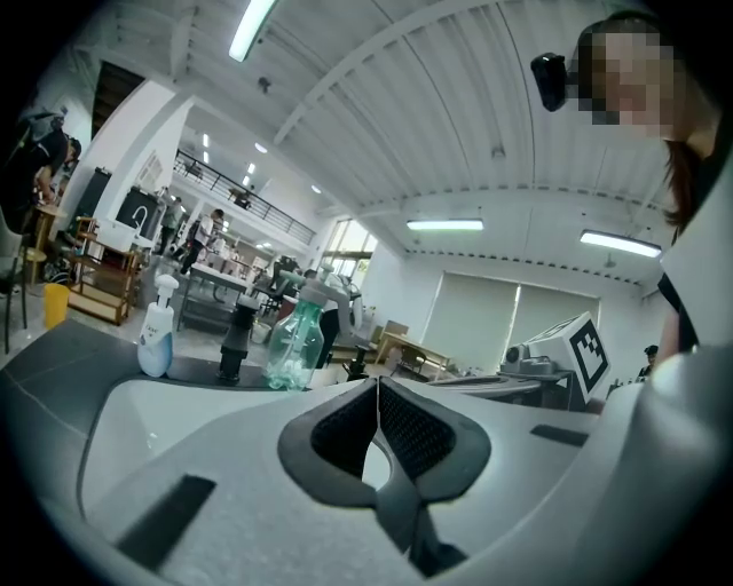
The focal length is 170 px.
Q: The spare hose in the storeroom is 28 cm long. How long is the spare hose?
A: 28 cm
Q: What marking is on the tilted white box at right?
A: a black and white square tag
Q: How much further from the camera does the surface at column 425, row 288 appear to be than the surface at column 481, row 261, in cm? Leave out the unit.
A: 71
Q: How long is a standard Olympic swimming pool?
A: An Olympic swimming pool is 50 metres long.
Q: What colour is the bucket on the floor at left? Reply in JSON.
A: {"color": "yellow"}
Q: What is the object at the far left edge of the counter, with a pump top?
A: a pump bottle
